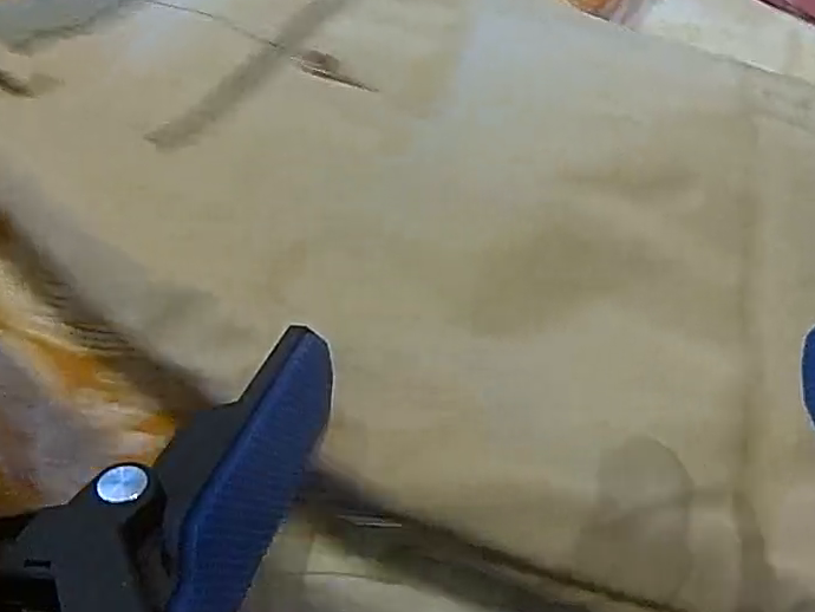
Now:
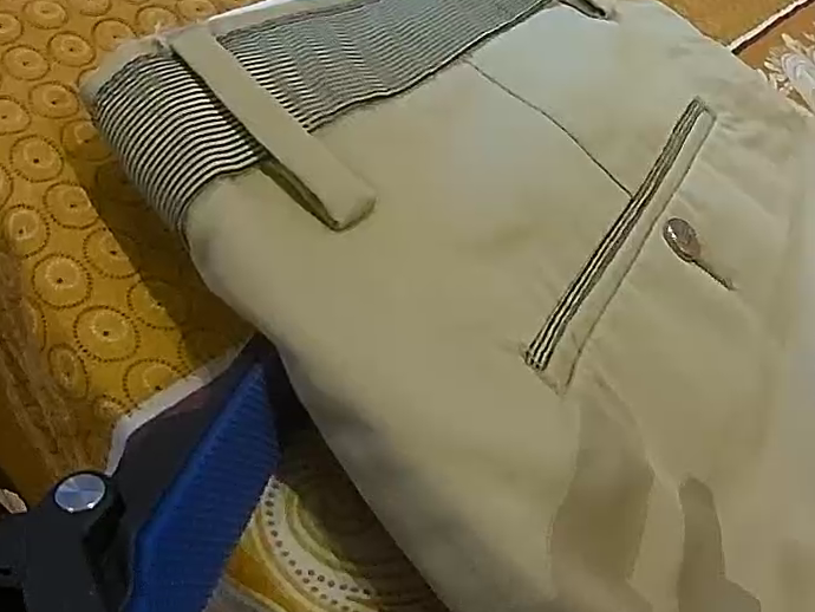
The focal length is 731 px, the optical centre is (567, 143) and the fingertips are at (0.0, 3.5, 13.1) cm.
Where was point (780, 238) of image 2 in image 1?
[428, 50]
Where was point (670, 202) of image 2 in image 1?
[306, 43]
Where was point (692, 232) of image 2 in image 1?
[325, 57]
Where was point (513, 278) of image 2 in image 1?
[153, 102]
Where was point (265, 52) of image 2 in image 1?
out of view
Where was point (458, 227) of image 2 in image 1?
[118, 83]
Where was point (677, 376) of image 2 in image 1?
[287, 141]
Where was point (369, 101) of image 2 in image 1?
[62, 30]
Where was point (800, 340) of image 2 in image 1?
[446, 115]
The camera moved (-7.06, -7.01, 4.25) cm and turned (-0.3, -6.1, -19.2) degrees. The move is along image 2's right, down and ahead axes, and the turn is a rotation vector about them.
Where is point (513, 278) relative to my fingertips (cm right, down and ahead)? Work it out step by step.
Match in image 1: (153, 102)
Lens distortion: too large to triangulate
Depth ≈ 13.8 cm
Right of the camera = (x - centre x) * depth / focal length = (513 - 567) * 13.8 / 731 = -1.0 cm
Down from the camera = (y - centre y) * depth / focal length = (278 - 143) * 13.8 / 731 = 2.5 cm
From the fingertips = (right, down, depth) - fingertips = (-1.0, 2.5, 13.8) - (0.0, 3.5, 13.1) = (-1.0, -1.0, 0.7) cm
Between the fingers? maybe
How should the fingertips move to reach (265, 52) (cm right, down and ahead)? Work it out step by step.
Match in image 1: out of view, so can't triangulate
Depth ≈ 13.7 cm
Right of the camera ≈ -6.1 cm
Down from the camera ≈ -1.8 cm
From the fingertips = (right, down, depth) - fingertips = (-6.1, -1.8, 13.7) - (0.0, 3.5, 13.1) = (-6.1, -5.3, 0.6) cm
Between the fingers? no
